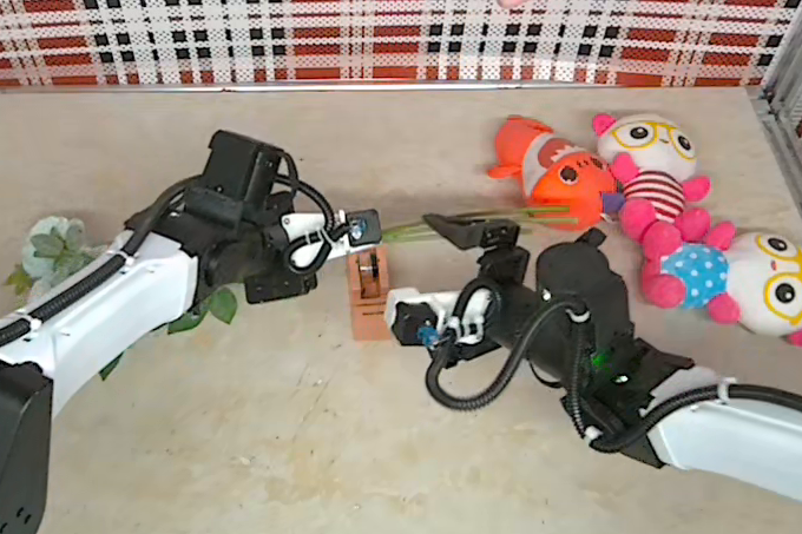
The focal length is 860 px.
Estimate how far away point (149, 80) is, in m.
1.286
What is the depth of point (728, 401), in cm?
58.6
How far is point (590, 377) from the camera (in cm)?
68.1
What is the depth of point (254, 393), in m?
0.944
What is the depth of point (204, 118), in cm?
122.3
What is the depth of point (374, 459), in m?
0.900
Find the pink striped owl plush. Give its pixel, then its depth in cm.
(653, 159), 106.3 cm
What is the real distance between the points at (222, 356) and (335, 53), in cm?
49.4
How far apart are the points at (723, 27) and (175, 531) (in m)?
0.965
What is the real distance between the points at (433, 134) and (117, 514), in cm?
62.1
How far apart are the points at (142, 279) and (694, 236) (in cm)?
69.7
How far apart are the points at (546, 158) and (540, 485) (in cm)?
37.5
